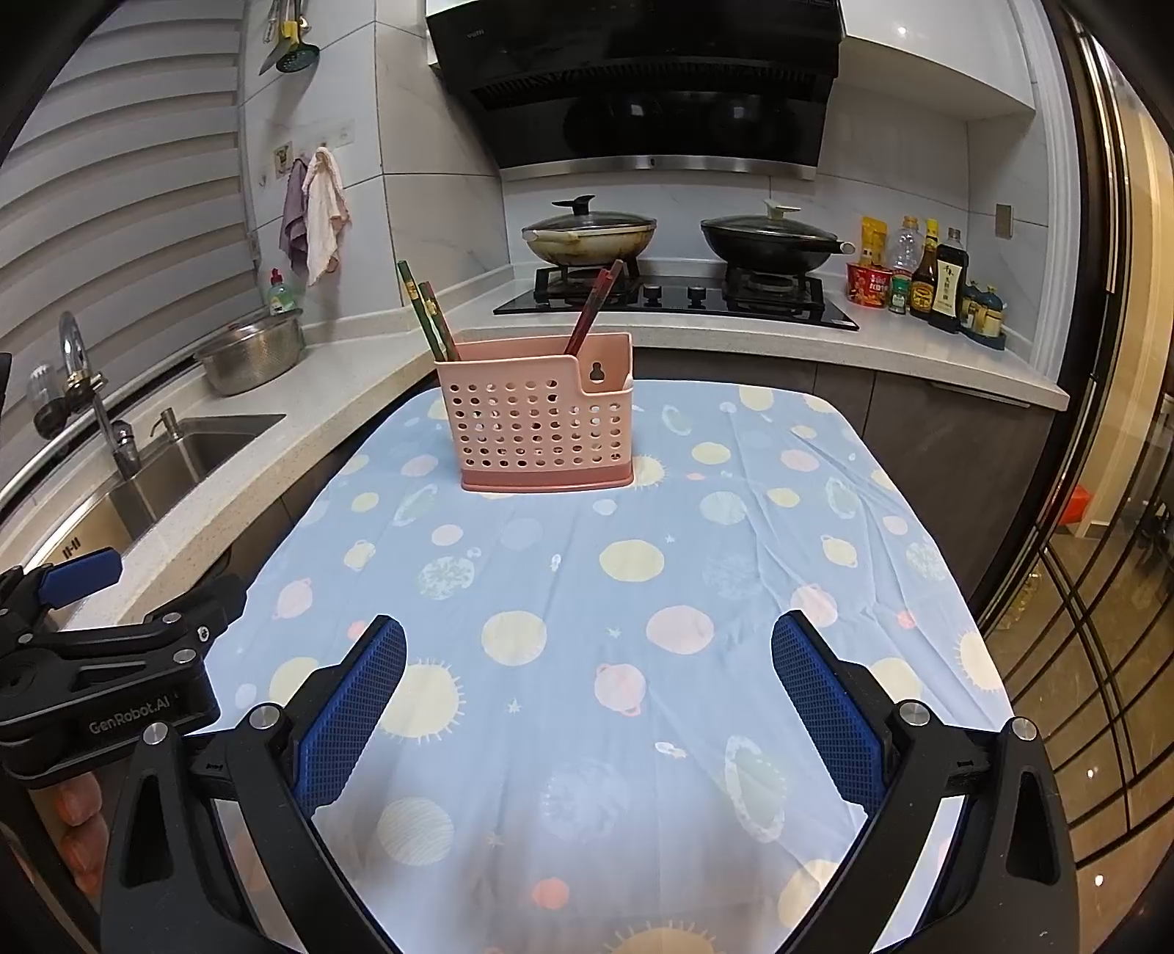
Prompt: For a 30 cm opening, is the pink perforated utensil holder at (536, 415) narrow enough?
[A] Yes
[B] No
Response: [A]

